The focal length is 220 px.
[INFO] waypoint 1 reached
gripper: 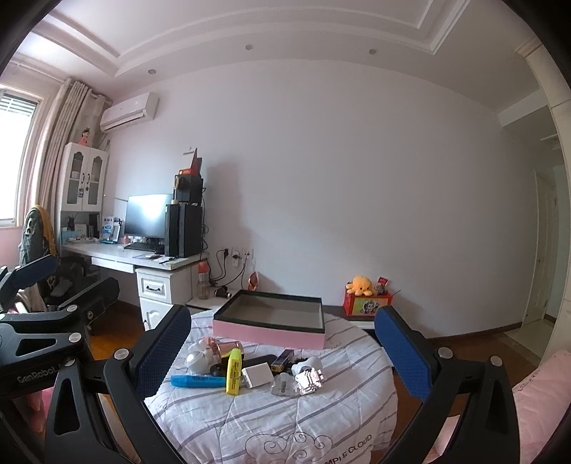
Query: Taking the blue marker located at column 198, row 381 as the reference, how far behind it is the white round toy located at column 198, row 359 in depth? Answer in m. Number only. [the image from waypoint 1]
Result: 0.05
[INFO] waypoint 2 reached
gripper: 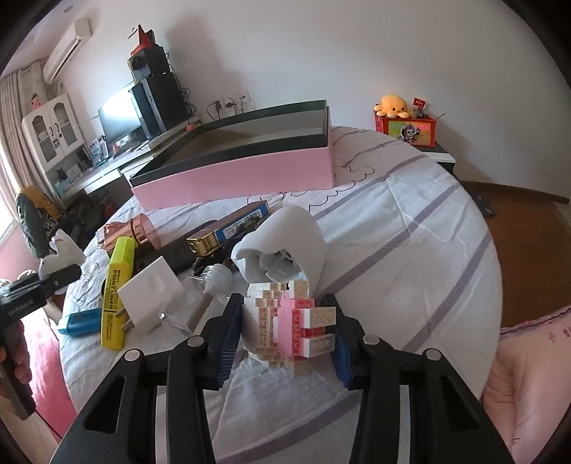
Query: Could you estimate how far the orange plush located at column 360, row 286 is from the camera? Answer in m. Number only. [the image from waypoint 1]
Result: 1.41
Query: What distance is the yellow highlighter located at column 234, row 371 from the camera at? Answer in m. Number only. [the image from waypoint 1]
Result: 0.35
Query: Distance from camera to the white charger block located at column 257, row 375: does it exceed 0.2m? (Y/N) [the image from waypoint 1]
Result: Y
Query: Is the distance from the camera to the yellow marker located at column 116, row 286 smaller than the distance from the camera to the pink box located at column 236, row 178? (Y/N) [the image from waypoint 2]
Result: Y
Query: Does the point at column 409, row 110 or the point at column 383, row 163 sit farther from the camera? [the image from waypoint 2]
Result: point at column 409, row 110
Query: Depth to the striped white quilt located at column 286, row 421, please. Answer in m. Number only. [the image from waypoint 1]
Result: 0.25
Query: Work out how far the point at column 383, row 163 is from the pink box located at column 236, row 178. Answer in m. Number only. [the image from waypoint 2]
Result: 0.17
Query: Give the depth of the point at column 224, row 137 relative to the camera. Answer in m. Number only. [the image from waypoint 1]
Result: 1.65
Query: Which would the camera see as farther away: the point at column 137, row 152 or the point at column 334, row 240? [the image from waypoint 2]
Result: point at column 137, row 152
